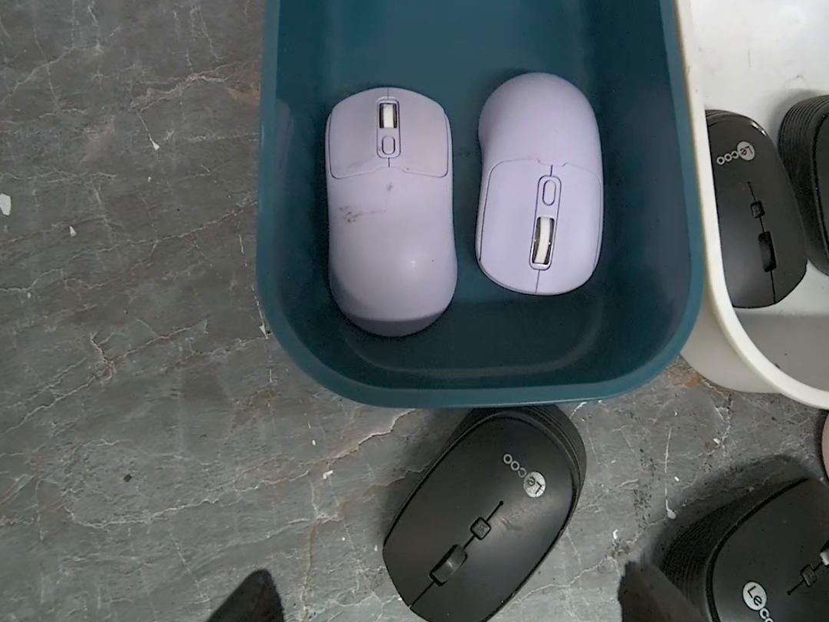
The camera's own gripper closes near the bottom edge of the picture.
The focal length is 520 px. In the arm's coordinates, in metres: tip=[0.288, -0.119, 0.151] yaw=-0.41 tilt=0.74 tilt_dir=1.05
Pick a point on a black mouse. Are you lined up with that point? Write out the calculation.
Black mouse: pixel (487, 511)
Going straight down, the gripper lands at: (426, 532)
Error right in the picture ≈ 0.024 m
Error up in the picture ≈ 0.008 m
Picture right, in the arm's axes = (cos(yaw), sin(yaw)) = (cos(-0.41), sin(-0.41)) = (0.917, -0.399)
Picture up, in the arm's axes = (-sin(yaw), cos(yaw)) = (0.399, 0.917)
Move = error right × picture right + error up × picture up = 0.024 × (0.917, -0.399) + 0.008 × (0.399, 0.917) = (0.025, -0.002) m
Target = tip + move = (0.288, -0.119) + (0.025, -0.002) = (0.313, -0.121) m
Distance to move = √(0.025² + (-0.002)²) = 0.025 m
Lined up (within 0.02 m)? 0.025 ≥ 0.02, so no
